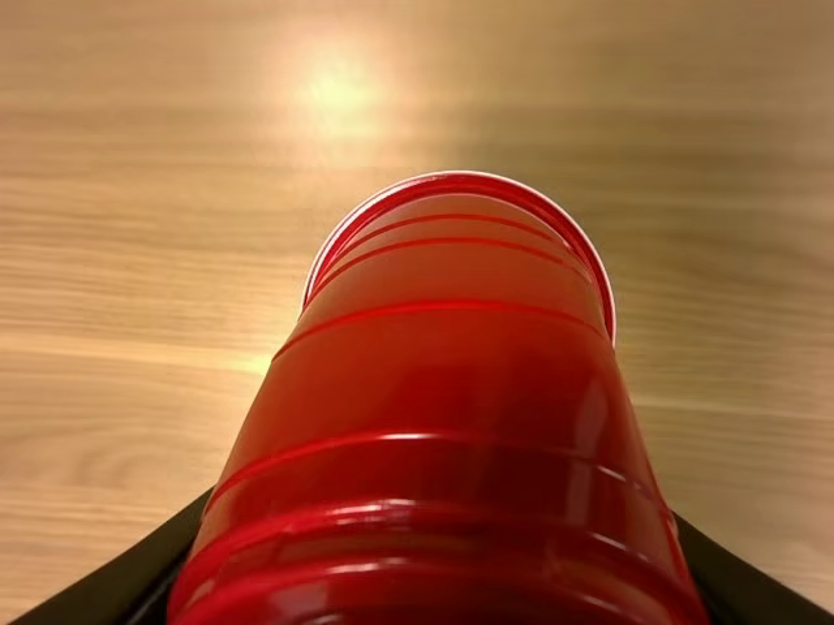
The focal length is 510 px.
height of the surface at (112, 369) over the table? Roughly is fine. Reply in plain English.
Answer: It's 0 inches up.
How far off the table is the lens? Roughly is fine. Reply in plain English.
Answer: It's 11 inches up.
